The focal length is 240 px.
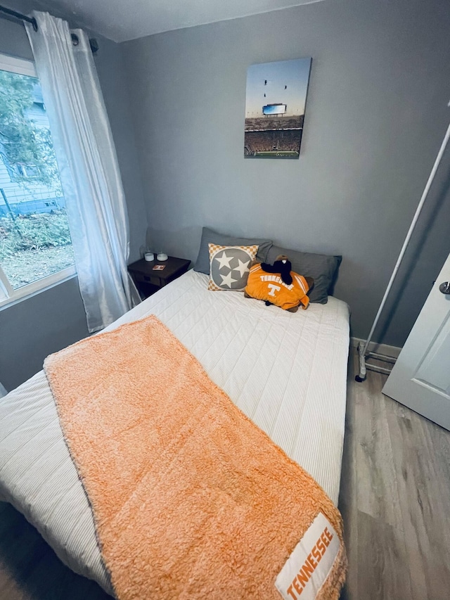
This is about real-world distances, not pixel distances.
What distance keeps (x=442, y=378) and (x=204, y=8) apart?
104 inches

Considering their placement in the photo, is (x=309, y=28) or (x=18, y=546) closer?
(x=18, y=546)

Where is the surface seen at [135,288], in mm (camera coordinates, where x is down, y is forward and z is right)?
(-108, 2316, -863)

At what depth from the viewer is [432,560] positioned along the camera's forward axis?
3.49 ft

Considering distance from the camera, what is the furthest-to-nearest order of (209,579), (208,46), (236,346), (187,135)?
1. (187,135)
2. (208,46)
3. (236,346)
4. (209,579)

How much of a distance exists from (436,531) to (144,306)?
1.99 metres

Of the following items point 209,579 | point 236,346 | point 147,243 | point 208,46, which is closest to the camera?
point 209,579

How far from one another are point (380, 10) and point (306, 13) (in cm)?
39

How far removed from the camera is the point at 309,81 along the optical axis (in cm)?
151

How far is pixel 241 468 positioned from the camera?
2.75ft

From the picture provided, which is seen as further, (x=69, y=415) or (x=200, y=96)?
(x=200, y=96)

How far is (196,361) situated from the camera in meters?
1.24

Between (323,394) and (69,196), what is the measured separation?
204cm

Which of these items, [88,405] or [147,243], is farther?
[147,243]

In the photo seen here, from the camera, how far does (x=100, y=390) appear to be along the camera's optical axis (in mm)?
1078

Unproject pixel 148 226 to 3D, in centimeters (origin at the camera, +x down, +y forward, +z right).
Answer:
(-77, 253, -81)

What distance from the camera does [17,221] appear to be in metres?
1.60

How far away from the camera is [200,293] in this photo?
1895 mm

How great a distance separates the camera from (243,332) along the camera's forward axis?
4.84 ft

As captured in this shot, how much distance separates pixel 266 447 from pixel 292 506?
18 centimetres

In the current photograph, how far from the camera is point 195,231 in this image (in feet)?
7.68

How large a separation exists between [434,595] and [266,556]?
37.3 inches

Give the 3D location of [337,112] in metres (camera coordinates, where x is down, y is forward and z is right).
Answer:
(-1.19, 1.53, 0.72)
